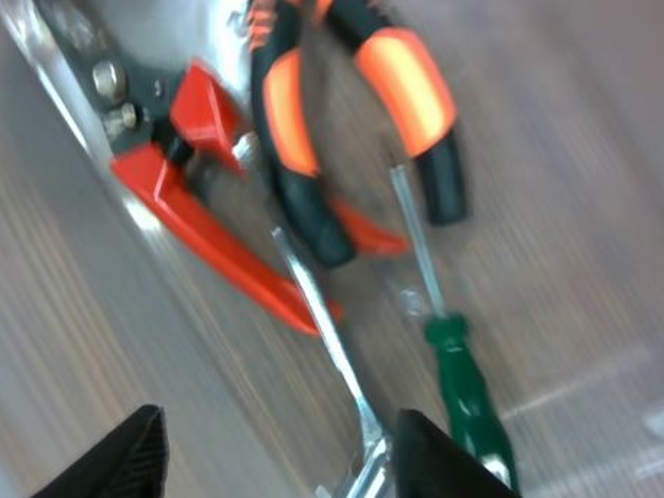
If the end effector should aim straight at the green-handled screwdriver at pixel (478, 432), what in-plane move is needed? (Unit: centimeters)
=> 6.5 centimetres to the right / 4.5 centimetres down
Tell me the along-axis distance from the gripper's tips to the green-handled screwdriver at pixel (478, 432). (Unit: centimeters)
=> 4.5 centimetres
